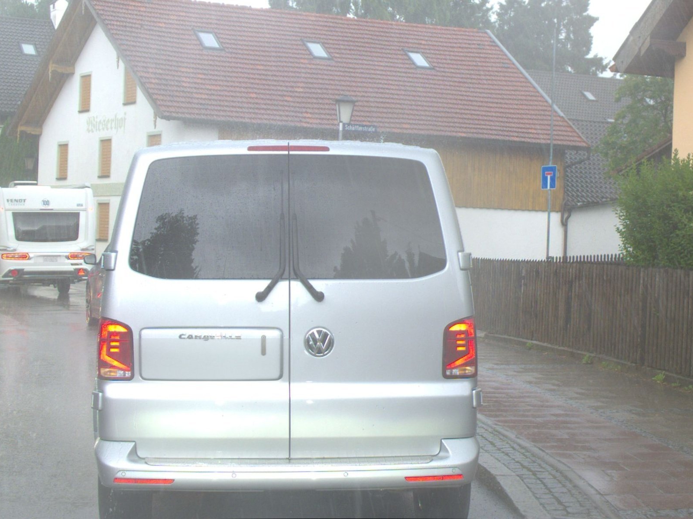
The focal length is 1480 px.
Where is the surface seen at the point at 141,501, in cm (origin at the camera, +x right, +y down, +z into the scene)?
(-90, 106, 653)

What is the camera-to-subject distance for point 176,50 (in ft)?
152

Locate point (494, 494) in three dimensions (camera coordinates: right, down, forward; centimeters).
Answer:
(65, 103, 656)

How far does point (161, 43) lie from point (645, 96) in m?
15.5

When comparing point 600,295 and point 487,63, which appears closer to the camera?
point 600,295

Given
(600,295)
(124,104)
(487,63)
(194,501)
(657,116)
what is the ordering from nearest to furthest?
(194,501)
(600,295)
(657,116)
(124,104)
(487,63)

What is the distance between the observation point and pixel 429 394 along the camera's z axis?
22.1ft

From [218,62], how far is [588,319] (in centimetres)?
3133

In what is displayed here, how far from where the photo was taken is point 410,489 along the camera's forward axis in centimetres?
660

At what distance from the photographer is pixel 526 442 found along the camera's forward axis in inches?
262

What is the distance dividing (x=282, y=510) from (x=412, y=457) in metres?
0.62

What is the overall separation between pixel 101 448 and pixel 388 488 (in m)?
1.29

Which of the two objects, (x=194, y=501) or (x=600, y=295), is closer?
(x=194, y=501)

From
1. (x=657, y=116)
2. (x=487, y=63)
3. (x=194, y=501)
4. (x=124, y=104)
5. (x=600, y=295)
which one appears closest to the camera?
(x=194, y=501)

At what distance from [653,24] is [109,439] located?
50.2 ft

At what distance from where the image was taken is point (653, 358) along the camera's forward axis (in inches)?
588

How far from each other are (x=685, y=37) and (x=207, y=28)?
97.7 feet

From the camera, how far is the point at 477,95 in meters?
50.0

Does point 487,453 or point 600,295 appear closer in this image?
point 487,453

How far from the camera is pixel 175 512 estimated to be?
257 inches

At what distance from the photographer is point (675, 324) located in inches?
568

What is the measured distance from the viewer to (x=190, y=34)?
47.9 meters

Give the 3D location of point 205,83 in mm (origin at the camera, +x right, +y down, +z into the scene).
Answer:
(-4316, -5385, 45543)
